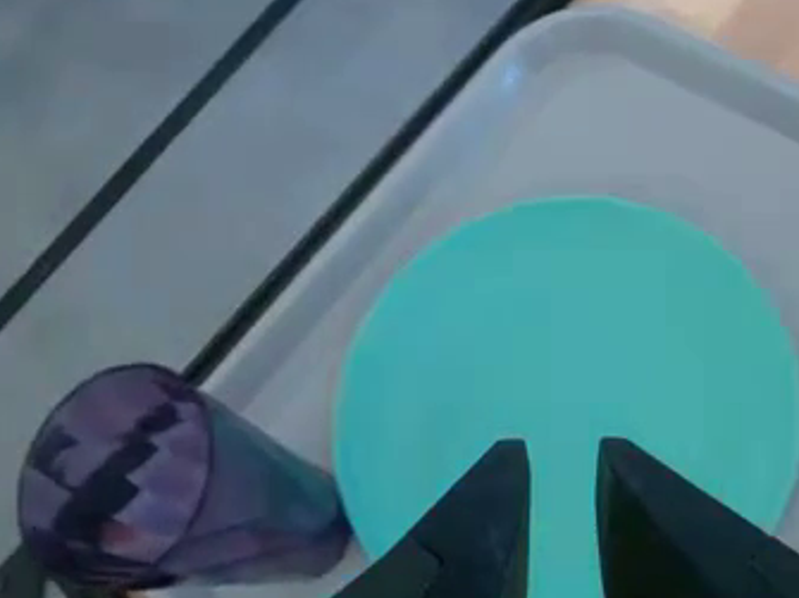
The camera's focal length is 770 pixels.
> Tell me if the purple cup is on the left or right side of the fingertips as seen in the image.
left
> Does moving the gripper forward 300mm result in the fingertips passing the purple cup?
yes
